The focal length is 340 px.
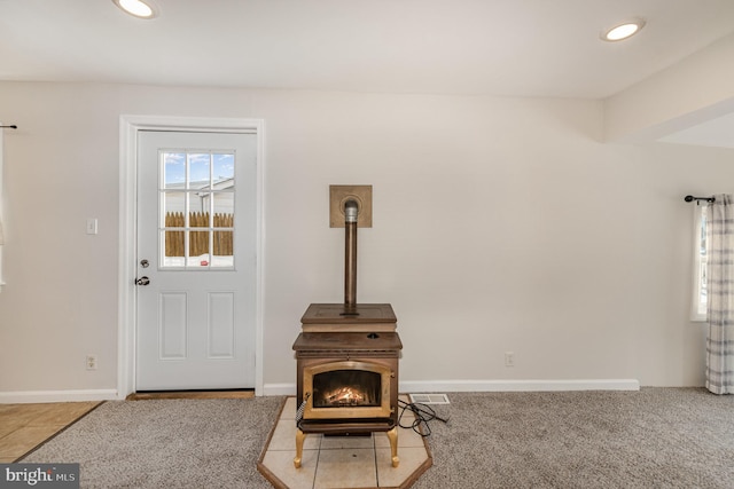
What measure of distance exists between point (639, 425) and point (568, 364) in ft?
1.97

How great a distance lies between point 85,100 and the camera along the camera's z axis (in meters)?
2.56

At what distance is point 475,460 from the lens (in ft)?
6.24

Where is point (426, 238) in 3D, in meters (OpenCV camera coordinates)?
(0.47, -0.05, 2.73)

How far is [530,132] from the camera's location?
2.77 m

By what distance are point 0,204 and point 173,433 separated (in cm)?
211

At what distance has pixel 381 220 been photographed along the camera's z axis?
2711mm

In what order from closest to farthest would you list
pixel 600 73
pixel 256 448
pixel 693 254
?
1. pixel 256 448
2. pixel 600 73
3. pixel 693 254

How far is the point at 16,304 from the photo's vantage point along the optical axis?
2529mm

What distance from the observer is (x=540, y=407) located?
8.27 feet

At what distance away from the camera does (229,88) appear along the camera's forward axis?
8.68ft

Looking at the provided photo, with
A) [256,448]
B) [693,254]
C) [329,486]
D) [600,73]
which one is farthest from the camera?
[693,254]

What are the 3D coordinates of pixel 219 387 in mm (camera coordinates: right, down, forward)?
(-1179, 1147, 2725)

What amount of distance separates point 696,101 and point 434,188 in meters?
1.66

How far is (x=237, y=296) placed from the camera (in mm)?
2715

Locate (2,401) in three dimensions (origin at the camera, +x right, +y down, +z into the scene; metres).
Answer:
(-2.70, 1.16, 2.53)

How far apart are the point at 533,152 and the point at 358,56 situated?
1602 millimetres

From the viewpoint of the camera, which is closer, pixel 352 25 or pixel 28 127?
pixel 352 25

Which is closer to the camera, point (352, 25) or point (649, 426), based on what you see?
point (352, 25)

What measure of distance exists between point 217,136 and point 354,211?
1.29 m

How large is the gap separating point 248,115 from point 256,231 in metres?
0.91

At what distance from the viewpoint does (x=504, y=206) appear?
276 centimetres

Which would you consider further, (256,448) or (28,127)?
(28,127)
